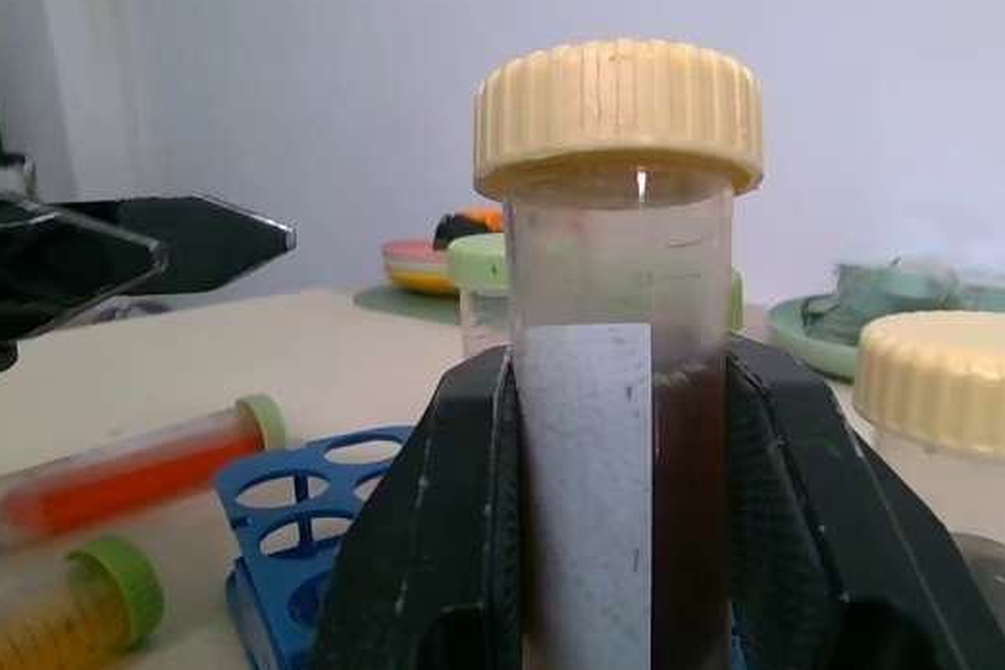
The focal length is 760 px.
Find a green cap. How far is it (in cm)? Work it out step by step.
Location: (112, 555)
Edges: (96, 540), (153, 629)
Size in the image = √((153 - 96)² + (629 - 540)²) = 106 px
True size ≈ 3.1 cm
Distance = focal length × true size / size in the image = 760 × 3.1 / 106 = 22.2 cm
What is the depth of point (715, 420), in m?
0.080
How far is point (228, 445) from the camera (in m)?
0.337
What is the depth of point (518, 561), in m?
0.078
